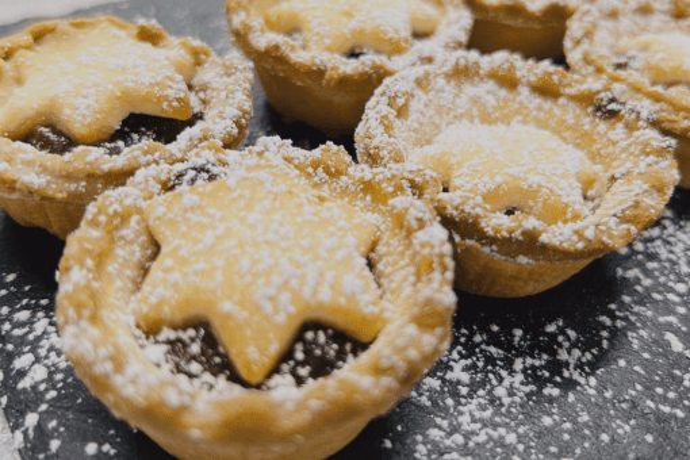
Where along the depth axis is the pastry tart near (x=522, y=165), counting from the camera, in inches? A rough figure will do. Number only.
8
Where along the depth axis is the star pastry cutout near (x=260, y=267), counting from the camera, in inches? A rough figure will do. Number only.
6
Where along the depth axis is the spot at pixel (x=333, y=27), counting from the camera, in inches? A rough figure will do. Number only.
9
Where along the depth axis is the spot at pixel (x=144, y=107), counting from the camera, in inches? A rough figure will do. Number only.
8
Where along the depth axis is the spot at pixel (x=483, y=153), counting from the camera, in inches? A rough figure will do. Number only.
8
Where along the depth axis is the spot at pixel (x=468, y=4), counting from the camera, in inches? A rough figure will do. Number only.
10
